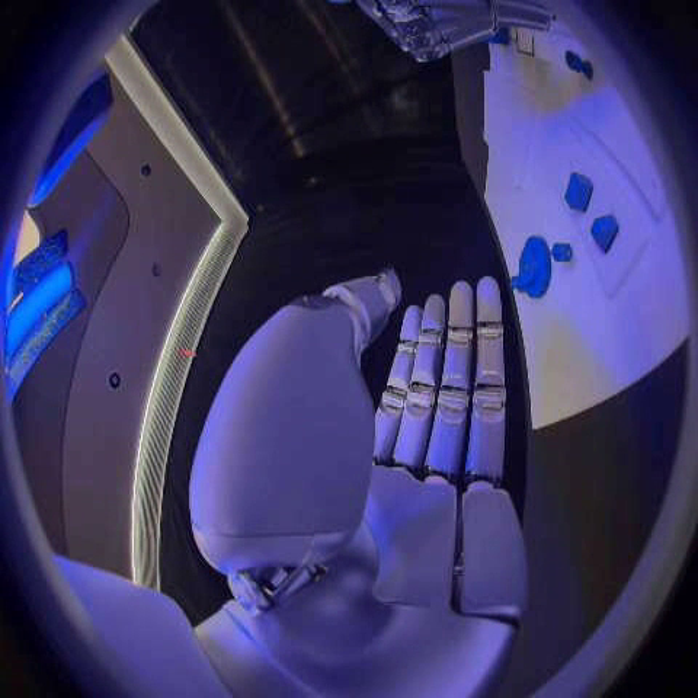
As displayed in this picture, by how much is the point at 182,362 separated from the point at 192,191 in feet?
3.74

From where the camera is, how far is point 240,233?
5.074 ft

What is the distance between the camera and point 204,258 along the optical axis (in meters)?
1.29

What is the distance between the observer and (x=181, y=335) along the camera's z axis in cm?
119.9

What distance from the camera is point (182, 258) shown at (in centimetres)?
115.3

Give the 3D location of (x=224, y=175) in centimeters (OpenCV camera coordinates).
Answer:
(-119.8, -132.2, 135.5)

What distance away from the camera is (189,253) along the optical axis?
1.20 meters

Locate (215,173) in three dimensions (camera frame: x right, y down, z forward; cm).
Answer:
(-123.0, -128.1, 126.4)

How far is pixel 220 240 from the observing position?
1389mm

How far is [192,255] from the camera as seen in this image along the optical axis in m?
1.22

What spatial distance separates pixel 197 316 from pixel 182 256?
412 mm

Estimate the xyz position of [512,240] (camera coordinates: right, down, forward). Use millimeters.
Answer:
(248, -133, 222)

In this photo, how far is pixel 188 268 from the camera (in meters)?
1.21

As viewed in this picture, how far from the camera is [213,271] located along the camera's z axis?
1366mm
